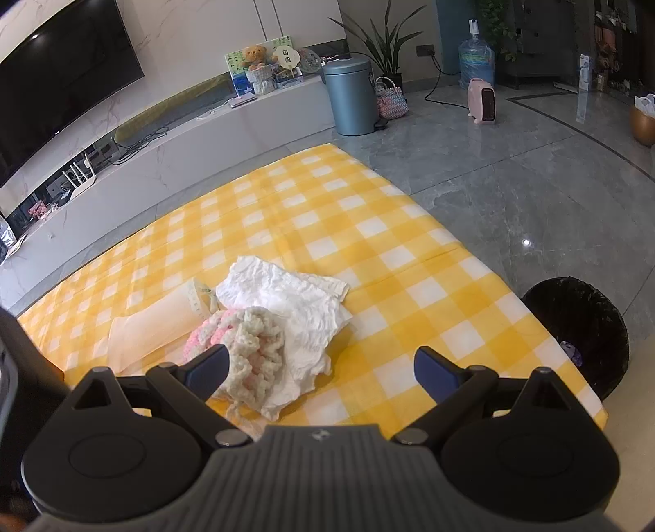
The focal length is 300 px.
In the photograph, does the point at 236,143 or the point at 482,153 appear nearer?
the point at 482,153

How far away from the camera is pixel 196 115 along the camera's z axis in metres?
1.472

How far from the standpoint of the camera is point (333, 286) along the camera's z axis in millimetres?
290

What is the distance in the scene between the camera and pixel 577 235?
74.9 centimetres

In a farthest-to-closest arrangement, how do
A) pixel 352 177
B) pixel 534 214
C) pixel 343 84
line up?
pixel 343 84 > pixel 534 214 > pixel 352 177

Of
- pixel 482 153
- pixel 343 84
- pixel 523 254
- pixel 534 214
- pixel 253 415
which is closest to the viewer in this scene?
pixel 253 415

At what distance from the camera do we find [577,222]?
78.2 cm

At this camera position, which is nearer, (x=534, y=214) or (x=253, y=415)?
(x=253, y=415)

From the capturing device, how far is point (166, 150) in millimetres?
1344

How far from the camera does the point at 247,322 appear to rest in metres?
0.226

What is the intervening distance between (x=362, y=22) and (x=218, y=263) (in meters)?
1.934

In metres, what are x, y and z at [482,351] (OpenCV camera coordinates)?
(0.127, 0.061, 0.217)

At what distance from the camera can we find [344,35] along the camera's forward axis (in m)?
1.460

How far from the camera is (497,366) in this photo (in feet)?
0.671

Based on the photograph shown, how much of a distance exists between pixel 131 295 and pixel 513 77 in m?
2.723

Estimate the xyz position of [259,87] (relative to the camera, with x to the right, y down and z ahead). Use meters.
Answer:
(-0.349, -1.026, 1.419)

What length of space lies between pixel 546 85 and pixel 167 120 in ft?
9.969

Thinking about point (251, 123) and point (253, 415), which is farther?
point (251, 123)

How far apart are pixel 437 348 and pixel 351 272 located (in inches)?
4.55

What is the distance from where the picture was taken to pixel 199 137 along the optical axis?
1376mm

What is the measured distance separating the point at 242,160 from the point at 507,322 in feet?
5.242

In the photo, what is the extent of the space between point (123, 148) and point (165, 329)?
1.732 m

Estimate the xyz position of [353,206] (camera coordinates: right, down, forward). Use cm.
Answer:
(3.7, -8.7, 37.6)
